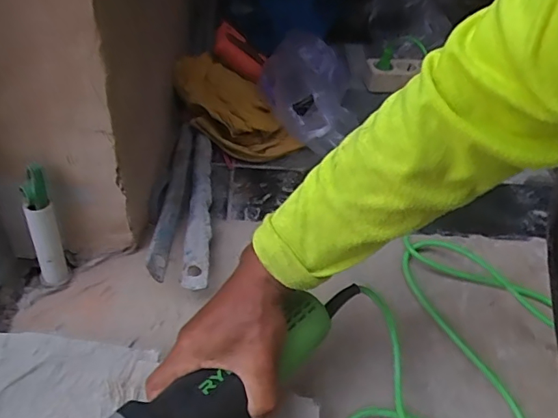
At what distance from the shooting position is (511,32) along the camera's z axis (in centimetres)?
26.5

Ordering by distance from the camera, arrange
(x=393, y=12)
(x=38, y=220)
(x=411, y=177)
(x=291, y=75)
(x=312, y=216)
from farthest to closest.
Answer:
(x=393, y=12)
(x=291, y=75)
(x=38, y=220)
(x=312, y=216)
(x=411, y=177)

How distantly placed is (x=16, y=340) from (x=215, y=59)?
49.8cm

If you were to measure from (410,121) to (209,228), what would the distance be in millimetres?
331

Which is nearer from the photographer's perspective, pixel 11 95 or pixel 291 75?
pixel 11 95

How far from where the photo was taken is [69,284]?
53.9 cm

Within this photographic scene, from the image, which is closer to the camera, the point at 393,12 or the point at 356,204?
the point at 356,204

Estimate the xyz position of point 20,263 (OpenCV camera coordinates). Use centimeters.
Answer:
(-28.5, 6.0, 53.8)

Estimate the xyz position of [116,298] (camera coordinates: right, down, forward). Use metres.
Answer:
(-0.182, 0.101, 0.547)

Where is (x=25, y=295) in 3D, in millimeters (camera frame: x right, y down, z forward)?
(-278, 95, 537)

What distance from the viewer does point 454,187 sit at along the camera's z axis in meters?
0.341

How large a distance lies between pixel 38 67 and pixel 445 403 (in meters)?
0.504

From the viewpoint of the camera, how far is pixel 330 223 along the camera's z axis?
356mm

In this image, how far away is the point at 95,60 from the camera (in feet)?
1.341

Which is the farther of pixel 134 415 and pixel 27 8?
pixel 27 8

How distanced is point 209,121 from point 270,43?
0.253 meters

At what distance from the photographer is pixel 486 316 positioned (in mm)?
580

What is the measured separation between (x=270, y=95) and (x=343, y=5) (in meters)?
0.309

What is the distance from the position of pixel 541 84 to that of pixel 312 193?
166mm

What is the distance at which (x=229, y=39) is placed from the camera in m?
0.780

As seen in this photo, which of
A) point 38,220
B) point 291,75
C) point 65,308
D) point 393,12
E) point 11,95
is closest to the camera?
point 11,95

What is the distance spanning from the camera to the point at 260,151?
2.313 ft

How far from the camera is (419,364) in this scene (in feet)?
1.748
